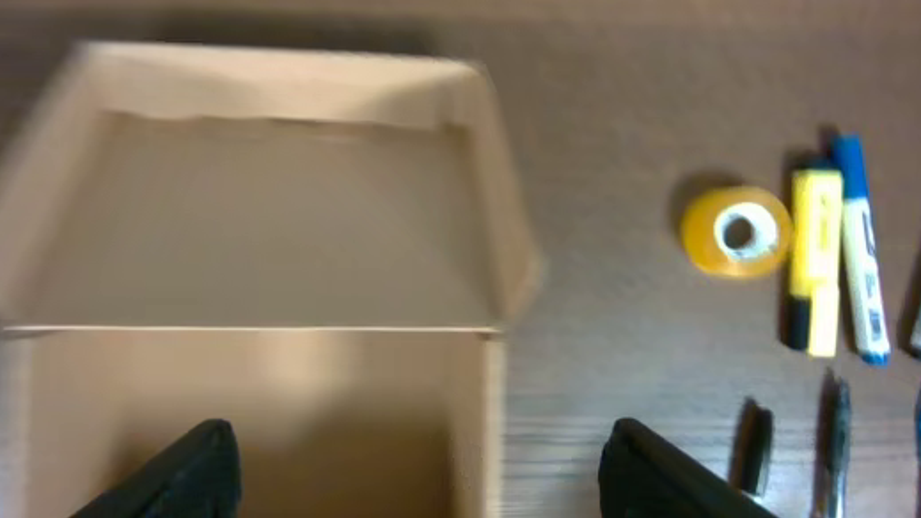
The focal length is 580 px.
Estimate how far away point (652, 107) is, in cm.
34.8
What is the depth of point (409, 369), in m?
0.33
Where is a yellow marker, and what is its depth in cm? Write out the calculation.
Position in the image: (817, 180)
Edge pixels: (811, 355), (818, 165)
Size in pixels = √((818 − 811)² + (355 − 165)²) = 190 px
Actual size ≈ 11.5 cm
Distance = focal length × actual size / size in pixels = 580 × 11.5 / 190 = 35.1 cm
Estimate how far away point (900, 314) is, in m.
0.36
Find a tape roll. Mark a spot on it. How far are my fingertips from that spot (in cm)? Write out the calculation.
Where the fingertips would meet: at (426, 446), depth ≈ 9.5 cm
Tape roll: at (735, 220), depth ≈ 34.8 cm
Ahead = object depth − fingertip depth = 34.8 − 9.5 = 25.3 cm
Right of the fingertips ≈ 18.5 cm
Down from the fingertips ≈ -4.7 cm
Straight-line distance = √(ahead² + right² + down²) = √(25.3² + 18.5² + (-4.7)²) = 31.7 cm
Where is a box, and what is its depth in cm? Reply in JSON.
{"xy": [242, 256], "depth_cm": 24.8}
